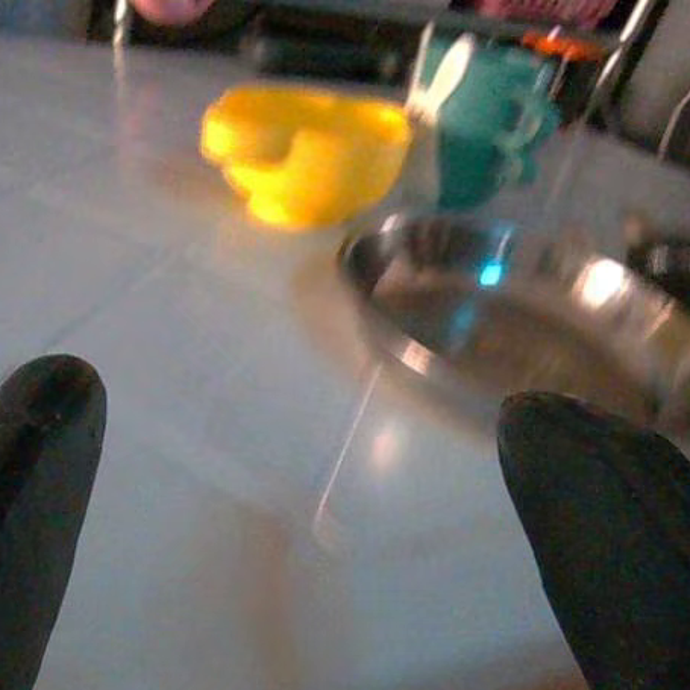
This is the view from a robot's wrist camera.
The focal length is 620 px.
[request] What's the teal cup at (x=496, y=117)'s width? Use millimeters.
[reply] ~66 mm
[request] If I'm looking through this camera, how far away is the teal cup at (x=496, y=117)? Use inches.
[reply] ~13.9 in
